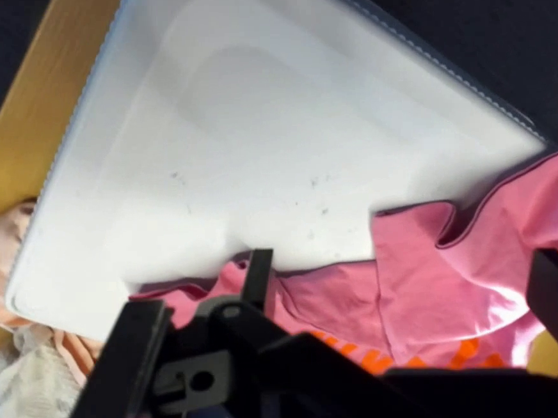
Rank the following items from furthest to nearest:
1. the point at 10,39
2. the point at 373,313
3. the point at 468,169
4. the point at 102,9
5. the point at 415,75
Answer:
the point at 10,39 > the point at 102,9 > the point at 373,313 > the point at 468,169 > the point at 415,75

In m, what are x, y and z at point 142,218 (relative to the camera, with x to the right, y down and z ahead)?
(-0.082, 0.006, 0.292)

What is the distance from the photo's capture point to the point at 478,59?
107.4 centimetres

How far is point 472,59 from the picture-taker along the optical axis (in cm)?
107.3

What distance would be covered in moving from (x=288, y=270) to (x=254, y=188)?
0.07 meters

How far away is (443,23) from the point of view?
1.03m

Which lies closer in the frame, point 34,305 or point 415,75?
point 415,75

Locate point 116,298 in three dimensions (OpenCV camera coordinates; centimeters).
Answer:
(-10.6, 5.9, 31.8)

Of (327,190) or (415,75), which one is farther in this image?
(327,190)

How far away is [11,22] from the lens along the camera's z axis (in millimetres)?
1010

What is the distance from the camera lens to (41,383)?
488 millimetres

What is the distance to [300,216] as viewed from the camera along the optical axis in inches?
11.79

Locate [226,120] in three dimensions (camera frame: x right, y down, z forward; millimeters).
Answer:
(-28, -49, 264)

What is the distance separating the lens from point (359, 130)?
0.27 meters

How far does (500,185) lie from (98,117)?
0.23 meters

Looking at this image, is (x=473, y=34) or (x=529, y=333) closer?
(x=529, y=333)

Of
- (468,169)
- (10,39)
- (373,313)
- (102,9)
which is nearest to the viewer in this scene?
(468,169)

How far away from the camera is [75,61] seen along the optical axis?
401 millimetres

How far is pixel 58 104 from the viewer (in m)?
0.42

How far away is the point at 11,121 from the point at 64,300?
0.19 metres

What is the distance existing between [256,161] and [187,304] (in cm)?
10.9

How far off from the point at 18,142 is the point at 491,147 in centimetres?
38.5

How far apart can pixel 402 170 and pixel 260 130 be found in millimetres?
92
